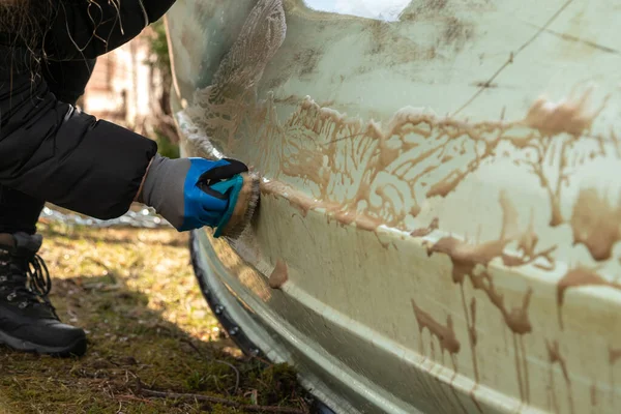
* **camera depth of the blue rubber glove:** 1.6 m.
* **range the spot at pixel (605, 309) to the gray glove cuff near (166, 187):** 0.7 m.
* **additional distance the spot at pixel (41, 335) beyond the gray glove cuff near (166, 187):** 0.4 m.
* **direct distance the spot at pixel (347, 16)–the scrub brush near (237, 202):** 0.3 m.
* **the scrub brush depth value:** 1.6 m.
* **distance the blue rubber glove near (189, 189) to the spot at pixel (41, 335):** 0.5 m.
